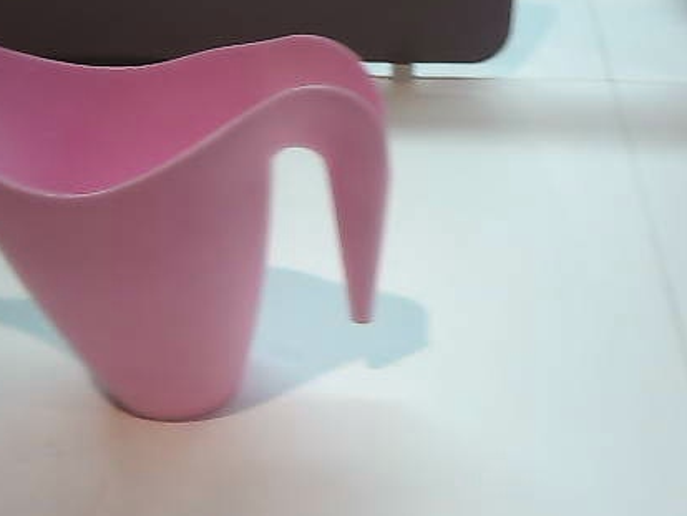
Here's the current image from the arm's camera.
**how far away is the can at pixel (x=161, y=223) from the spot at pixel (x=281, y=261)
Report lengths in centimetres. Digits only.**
25.6

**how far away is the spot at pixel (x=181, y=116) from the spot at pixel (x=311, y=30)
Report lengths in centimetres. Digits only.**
37.3

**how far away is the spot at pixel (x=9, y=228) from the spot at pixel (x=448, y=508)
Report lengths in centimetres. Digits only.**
26.2

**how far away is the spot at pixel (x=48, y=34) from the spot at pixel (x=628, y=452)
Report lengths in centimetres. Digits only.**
68.4

